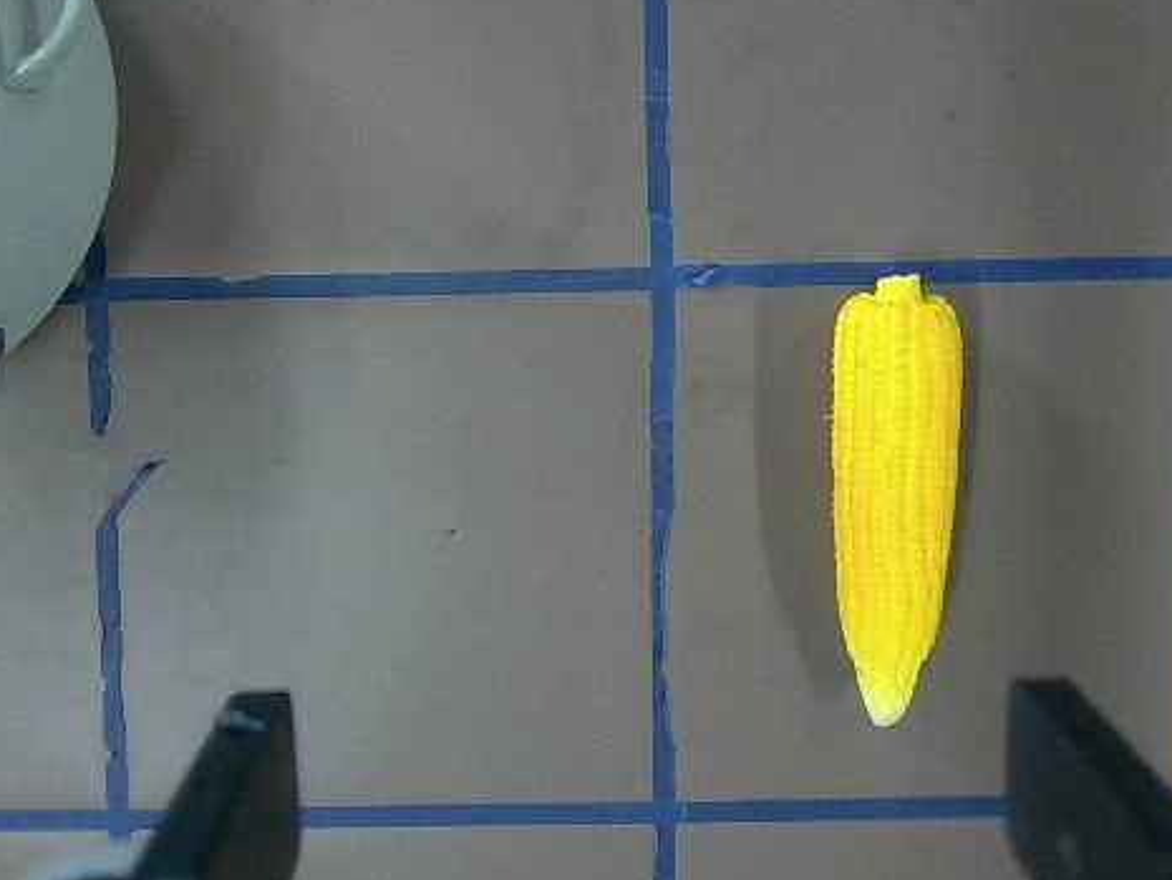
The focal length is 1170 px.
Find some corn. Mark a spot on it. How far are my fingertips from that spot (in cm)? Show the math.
Where the fingertips would meet: at (644, 712), depth ≈ 16.0 cm
Corn: at (896, 344), depth ≈ 45.9 cm
Forward = object depth - fingertip depth = 45.9 - 16.0 = 29.9 cm
Right of the fingertips ≈ 12.1 cm
Down from the fingertips ≈ -3.7 cm
Straight-line distance = sqrt(forward^2 + right^2 + down^2) = sqrt(29.9^2 + 12.1^2 + (-3.7)^2) = 32.5 cm
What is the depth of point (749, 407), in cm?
50.4
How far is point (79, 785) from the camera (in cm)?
51.9
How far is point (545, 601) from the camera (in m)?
0.511
